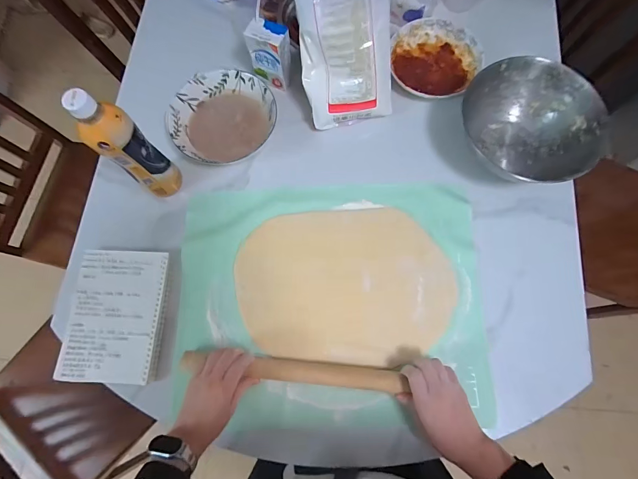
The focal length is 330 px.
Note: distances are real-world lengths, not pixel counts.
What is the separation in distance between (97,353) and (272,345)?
0.26 meters

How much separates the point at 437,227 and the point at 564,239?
193 millimetres

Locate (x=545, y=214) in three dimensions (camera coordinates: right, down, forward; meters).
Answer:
(0.363, -0.038, 0.520)

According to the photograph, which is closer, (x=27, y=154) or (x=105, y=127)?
(x=105, y=127)

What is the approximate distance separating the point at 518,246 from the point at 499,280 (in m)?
0.06

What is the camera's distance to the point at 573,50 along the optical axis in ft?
2.38

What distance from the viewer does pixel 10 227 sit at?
2.905 ft

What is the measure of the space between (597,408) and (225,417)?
3.938ft

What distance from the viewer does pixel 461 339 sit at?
499mm

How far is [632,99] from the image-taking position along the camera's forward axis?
3.331 ft

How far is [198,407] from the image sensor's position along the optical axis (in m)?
0.41

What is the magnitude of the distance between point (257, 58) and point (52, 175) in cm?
80.0

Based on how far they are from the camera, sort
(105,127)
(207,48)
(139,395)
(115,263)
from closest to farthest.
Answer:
1. (105,127)
2. (139,395)
3. (115,263)
4. (207,48)

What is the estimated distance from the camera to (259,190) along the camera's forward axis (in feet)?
1.90

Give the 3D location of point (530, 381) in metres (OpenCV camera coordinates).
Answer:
(0.305, 0.206, 0.464)

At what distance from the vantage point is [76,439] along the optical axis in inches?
33.44

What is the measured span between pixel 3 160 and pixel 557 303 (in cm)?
125.3

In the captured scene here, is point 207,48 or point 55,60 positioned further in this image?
point 55,60

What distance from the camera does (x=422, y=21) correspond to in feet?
2.02

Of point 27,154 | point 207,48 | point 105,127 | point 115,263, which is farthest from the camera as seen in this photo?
point 27,154

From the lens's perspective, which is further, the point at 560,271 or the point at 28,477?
the point at 28,477

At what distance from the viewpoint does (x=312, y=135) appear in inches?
23.31

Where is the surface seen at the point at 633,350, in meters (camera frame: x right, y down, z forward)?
(0.970, 0.344, 0.984)
